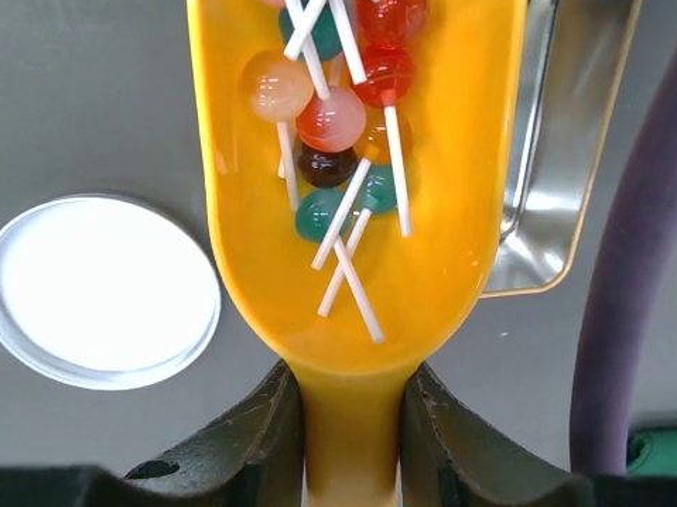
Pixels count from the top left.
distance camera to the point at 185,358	241 mm
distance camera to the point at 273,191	130 mm
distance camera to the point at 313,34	112 mm
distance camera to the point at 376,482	122 mm
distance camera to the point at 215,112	109 mm
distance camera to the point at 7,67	188 mm
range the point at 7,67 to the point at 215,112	119 mm
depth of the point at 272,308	121 mm
